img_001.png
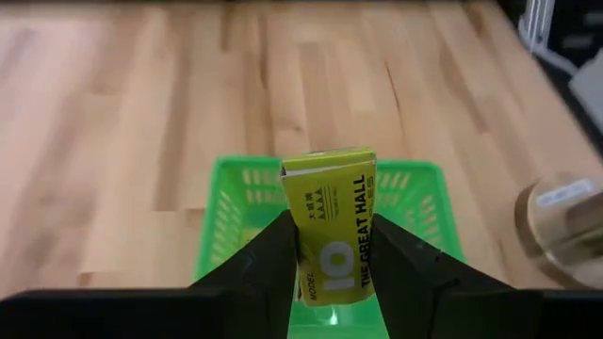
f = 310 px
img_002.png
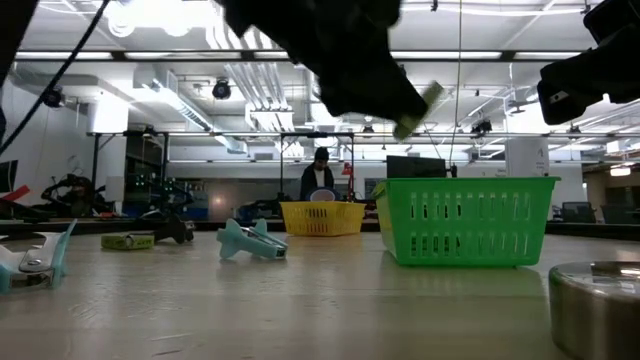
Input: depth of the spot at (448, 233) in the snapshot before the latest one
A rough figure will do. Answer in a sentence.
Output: The estimated depth of the spot at (448, 233) in the snapshot before the latest one from the camera is 21 centimetres.
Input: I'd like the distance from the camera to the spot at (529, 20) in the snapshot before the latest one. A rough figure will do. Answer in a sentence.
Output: The spot at (529, 20) in the snapshot before the latest one lies at roughly 46 centimetres from the camera.
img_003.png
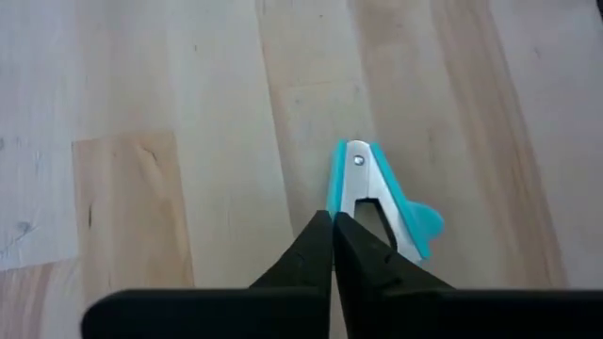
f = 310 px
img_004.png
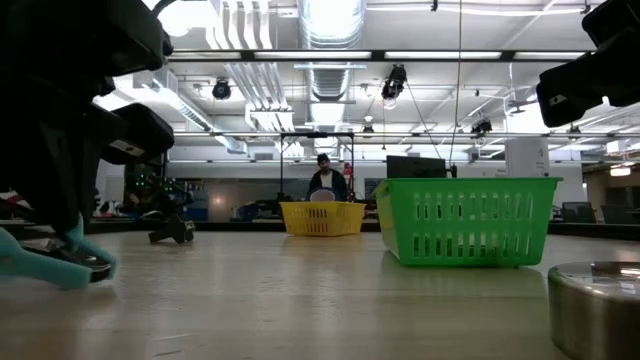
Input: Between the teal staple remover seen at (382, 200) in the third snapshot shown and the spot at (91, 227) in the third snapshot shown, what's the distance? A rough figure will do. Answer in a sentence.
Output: The estimated distance from the spot at (91, 227) in the third snapshot shown to the teal staple remover seen at (382, 200) in the third snapshot shown is 14 centimetres.
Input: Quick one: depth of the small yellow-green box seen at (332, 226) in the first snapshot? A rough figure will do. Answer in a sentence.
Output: The small yellow-green box seen at (332, 226) in the first snapshot is at a depth of 9 centimetres.
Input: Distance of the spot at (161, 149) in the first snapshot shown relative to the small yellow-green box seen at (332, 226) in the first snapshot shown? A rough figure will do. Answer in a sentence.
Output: The Euclidean distance from the small yellow-green box seen at (332, 226) in the first snapshot shown to the spot at (161, 149) in the first snapshot shown measures 28 centimetres.
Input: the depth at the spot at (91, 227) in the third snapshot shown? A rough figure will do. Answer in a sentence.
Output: The estimated depth of the spot at (91, 227) in the third snapshot shown from the camera is 15 centimetres.
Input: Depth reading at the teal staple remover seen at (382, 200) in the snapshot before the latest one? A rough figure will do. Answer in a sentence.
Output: The teal staple remover seen at (382, 200) in the snapshot before the latest one lies at roughly 14 centimetres from the camera.
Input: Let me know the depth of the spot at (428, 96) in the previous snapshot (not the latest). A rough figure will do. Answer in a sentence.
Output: As far as I can tell, the spot at (428, 96) in the previous snapshot (not the latest) is 19 centimetres from the camera.
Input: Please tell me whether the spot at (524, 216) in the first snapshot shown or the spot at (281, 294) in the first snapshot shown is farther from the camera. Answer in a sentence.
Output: Depth comparison of the spot at (524, 216) in the first snapshot shown and the spot at (281, 294) in the first snapshot shown: the farther is the spot at (524, 216) in the first snapshot shown.
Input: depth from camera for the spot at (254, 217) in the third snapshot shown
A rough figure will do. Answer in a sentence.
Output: The spot at (254, 217) in the third snapshot shown lies at roughly 16 centimetres from the camera.
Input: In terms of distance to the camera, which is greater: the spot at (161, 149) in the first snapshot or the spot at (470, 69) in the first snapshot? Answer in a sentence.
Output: Given the spot at (161, 149) in the first snapshot and the spot at (470, 69) in the first snapshot, the farther one from the lens is the spot at (470, 69) in the first snapshot.
